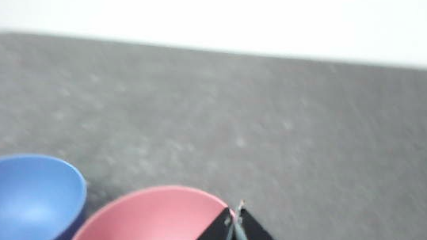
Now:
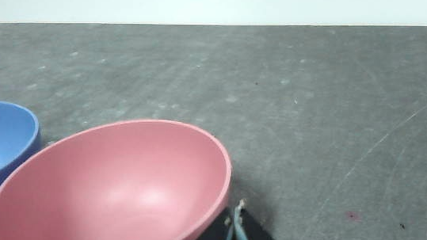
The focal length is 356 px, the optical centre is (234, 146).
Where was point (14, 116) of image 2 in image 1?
[60, 171]
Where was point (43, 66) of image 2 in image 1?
[67, 92]
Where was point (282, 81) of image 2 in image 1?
[286, 124]
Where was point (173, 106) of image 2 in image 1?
[189, 148]
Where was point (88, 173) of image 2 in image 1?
[127, 231]
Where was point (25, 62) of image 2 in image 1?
[49, 85]
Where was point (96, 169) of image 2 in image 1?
[134, 227]
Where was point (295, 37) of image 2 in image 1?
[299, 73]
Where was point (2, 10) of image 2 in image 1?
[20, 21]
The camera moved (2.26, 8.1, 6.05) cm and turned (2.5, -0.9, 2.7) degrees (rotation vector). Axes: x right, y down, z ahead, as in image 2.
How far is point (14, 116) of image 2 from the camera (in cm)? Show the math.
Match in image 1: (60, 171)
Lens distortion: small
Without the rotation = (60, 171) rotated by (-2.5, 0.9, -2.7) degrees = (68, 194)
Parallax in y = 194 - 116 = 78 px
Pixels from centre = 194 - 146 = 48 px
Depth = (focal length * move down - pixels from centre * move ahead) / parallax = (356 * 8.1 - 48 * 6.05) / 78 = (2883.6 - 290.4) / 78 = 2593.2 / 78 = 33.2 cm
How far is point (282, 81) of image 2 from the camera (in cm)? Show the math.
Match in image 1: (286, 124)
Lens distortion: small
Without the rotation = (286, 124) rotated by (-2.5, 0.9, -2.7) degrees = (291, 137)
Parallax in y = 137 - 81 = 56 px
Pixels from centre = 137 - 146 = -9 px
Depth = (focal length * move down - pixels from centre * move ahead) / parallax = (356 * 8.1 - (-9) * 6.05) / 56 = (2883.6 - (-54.45)) / 56 = 2938.05 / 56 = 52.5 cm
